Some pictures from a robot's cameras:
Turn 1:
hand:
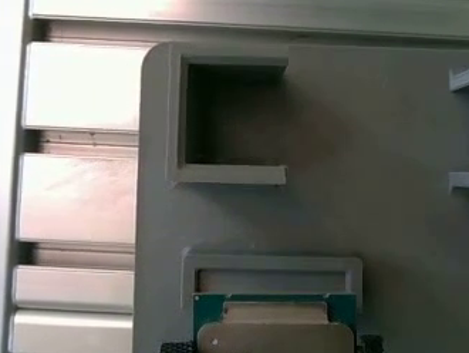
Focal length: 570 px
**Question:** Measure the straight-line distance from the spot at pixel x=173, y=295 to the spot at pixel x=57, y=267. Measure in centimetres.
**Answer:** 4.4 cm

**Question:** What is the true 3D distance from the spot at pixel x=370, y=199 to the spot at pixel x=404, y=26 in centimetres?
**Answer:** 6.4 cm

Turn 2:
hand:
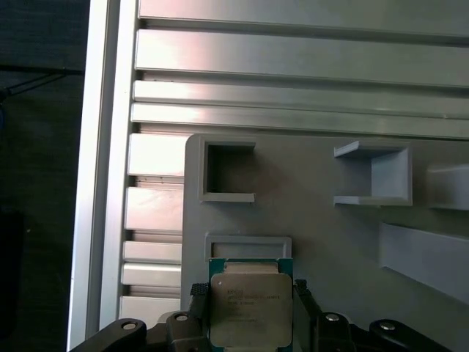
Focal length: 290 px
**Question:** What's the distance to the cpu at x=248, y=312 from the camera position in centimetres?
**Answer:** 14.0 cm

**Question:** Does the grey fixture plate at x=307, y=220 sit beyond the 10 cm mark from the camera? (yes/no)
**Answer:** yes

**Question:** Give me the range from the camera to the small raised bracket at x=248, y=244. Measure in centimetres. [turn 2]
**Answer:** 19.6 cm

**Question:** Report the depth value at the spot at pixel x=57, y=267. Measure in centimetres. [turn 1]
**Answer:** 20.3 cm

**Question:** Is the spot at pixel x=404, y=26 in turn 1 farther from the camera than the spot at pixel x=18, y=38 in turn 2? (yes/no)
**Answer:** no

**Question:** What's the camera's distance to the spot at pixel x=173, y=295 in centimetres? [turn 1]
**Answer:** 19.4 cm

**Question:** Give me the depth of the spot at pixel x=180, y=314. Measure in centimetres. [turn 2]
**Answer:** 11.3 cm

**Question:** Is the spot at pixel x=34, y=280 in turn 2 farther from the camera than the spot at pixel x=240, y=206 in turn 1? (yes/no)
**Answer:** yes

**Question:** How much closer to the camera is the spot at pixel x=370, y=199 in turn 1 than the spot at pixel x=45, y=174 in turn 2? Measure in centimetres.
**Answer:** 87.3 cm

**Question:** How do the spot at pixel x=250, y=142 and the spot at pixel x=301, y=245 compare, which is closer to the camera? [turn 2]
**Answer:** the spot at pixel x=250, y=142

